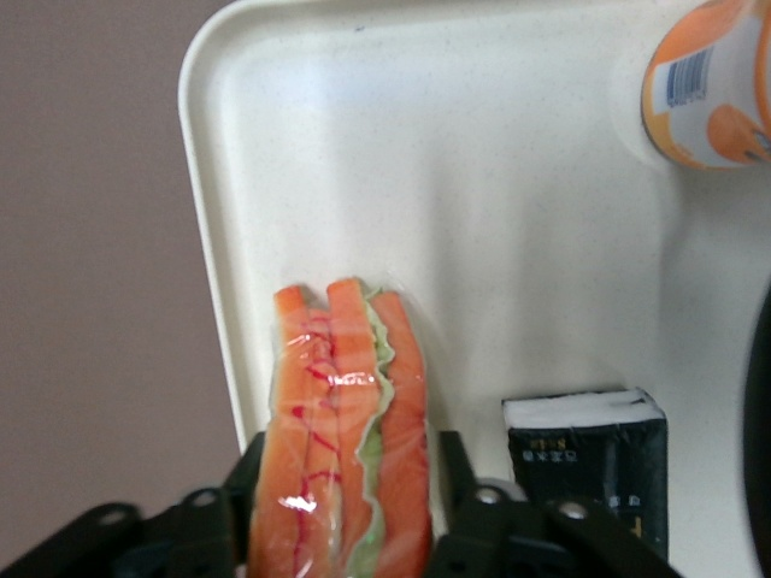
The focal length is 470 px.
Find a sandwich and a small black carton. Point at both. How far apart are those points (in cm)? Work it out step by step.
Sandwich: at (347, 435), depth ≈ 12.5 cm
Small black carton: at (587, 463), depth ≈ 15.7 cm
Offset across the image ≈ 8.1 cm
Depth offset = 15.7 - 12.5 = 3.2 cm
Total distance = √(offset across the image² + depth offset²) = √(8.1² + 3.2²) = 8.7 cm
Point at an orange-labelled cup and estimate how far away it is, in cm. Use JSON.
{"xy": [711, 84], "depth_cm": 11.0}
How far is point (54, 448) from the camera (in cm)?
23.1
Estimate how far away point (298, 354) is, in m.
0.149
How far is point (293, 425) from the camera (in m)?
0.129
